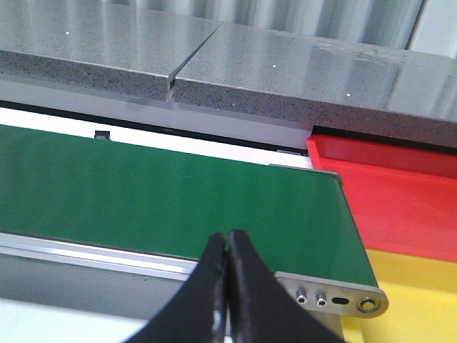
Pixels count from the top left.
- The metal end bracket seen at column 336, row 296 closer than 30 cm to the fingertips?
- Yes.
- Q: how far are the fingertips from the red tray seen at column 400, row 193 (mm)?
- 444 mm.
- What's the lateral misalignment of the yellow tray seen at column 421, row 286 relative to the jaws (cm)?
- 18.2 cm right.
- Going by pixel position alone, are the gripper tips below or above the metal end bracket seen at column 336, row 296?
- Above.
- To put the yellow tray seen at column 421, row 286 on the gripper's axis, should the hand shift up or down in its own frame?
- Down.
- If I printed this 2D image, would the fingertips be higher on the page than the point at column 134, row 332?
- Yes.
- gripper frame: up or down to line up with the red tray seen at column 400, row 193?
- Down.
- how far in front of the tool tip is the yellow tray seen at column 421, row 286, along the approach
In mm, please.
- 179 mm.
